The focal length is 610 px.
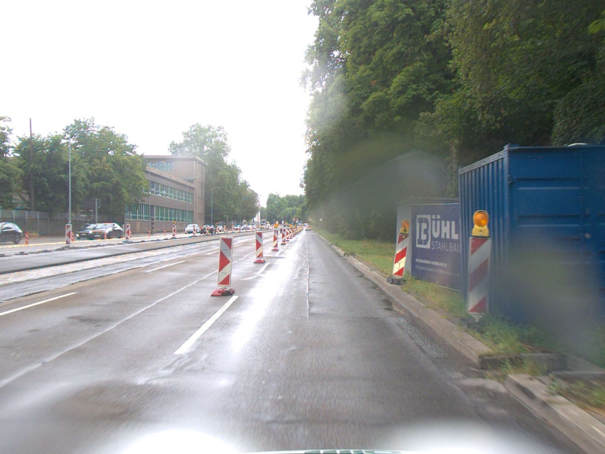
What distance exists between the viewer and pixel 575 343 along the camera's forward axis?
7.15 meters

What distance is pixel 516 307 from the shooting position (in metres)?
8.10

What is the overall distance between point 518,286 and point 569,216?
1.14 m

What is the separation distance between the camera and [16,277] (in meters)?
17.4

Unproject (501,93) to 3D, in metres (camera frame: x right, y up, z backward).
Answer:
(5.82, 3.71, -17.65)

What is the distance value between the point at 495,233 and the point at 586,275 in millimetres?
1557

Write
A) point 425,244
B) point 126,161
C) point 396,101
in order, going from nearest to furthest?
point 425,244
point 396,101
point 126,161

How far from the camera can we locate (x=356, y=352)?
7.50m

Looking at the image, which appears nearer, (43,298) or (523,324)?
(523,324)

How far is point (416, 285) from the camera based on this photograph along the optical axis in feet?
44.2

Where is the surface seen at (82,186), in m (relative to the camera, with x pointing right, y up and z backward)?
(-25.01, 4.36, -70.17)

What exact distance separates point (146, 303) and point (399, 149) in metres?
18.4

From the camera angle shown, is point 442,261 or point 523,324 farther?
point 442,261

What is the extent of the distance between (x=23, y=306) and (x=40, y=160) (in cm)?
5640

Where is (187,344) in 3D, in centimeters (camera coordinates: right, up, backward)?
(-148, -145, -796)

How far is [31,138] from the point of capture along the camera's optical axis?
2465 inches

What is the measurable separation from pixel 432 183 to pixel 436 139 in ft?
5.44

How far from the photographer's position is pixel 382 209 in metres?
43.5

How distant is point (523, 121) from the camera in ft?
59.4

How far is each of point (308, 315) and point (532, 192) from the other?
421 centimetres

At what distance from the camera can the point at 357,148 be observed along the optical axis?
52.8m

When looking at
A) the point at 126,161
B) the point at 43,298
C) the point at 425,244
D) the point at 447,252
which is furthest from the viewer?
the point at 126,161

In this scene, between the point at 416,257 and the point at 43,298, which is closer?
the point at 43,298
